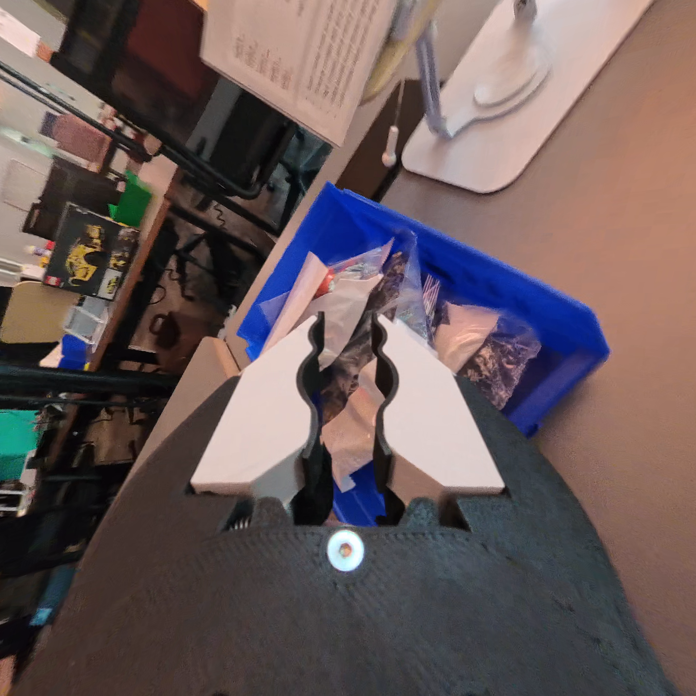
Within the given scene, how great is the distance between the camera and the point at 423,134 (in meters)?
0.377

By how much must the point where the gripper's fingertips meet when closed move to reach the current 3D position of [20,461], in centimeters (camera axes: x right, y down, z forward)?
(-224.3, 79.3, 184.5)

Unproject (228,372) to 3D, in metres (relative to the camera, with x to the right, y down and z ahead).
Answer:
(-0.206, 0.043, 0.505)

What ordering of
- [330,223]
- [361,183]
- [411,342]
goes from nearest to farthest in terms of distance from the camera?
[411,342], [330,223], [361,183]

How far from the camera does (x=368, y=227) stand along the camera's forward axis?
1.142ft

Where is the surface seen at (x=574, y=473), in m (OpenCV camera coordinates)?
(0.170, 0.095, 0.220)

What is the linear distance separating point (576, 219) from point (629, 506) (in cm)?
22.7

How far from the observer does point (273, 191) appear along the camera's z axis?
2065 mm

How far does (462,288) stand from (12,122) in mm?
8285

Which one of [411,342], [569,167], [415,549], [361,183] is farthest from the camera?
[361,183]

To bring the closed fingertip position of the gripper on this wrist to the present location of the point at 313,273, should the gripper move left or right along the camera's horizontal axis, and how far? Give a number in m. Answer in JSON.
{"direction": "left", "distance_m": 0.033}

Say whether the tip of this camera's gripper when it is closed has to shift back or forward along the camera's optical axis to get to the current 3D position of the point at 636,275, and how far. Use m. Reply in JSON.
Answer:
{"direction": "forward", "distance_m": 0.070}

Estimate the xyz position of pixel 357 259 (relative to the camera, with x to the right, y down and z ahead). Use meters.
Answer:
(0.009, -0.086, 0.282)

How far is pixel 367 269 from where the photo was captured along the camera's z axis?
271 mm

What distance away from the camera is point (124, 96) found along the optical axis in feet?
2.846

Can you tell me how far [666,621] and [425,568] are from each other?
0.859 ft

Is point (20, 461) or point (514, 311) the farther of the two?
point (20, 461)

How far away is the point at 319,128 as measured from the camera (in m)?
0.226

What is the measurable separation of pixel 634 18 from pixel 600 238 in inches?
8.04

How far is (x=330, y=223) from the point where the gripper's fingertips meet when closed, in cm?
23.6

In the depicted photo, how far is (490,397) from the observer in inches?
8.83

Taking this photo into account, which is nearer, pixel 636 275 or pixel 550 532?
pixel 550 532

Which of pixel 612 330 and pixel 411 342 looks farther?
pixel 612 330

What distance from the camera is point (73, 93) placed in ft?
14.608

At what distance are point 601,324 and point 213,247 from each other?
2.058 metres

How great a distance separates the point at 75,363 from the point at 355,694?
215.9 centimetres

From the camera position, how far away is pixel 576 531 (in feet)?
0.181
